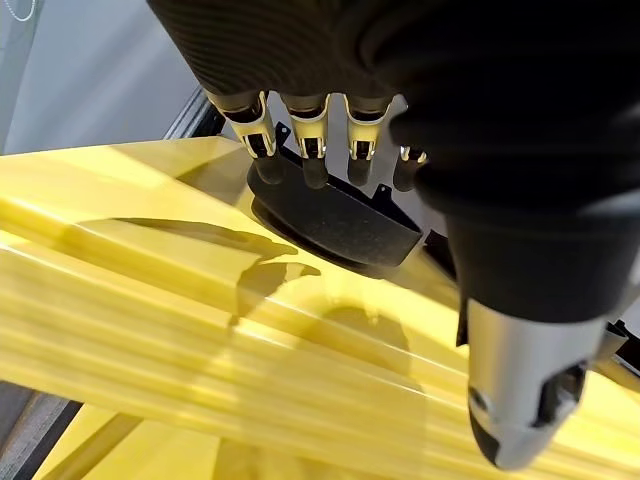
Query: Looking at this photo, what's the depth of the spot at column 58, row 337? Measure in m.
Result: 0.090 meters
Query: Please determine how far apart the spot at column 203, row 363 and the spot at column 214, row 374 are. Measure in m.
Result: 0.006 meters
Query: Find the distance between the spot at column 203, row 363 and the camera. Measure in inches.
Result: 4.0 inches
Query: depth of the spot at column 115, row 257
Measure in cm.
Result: 10.0 centimeters
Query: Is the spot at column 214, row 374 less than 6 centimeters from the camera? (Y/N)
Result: N
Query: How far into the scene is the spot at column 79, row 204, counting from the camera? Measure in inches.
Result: 4.3 inches
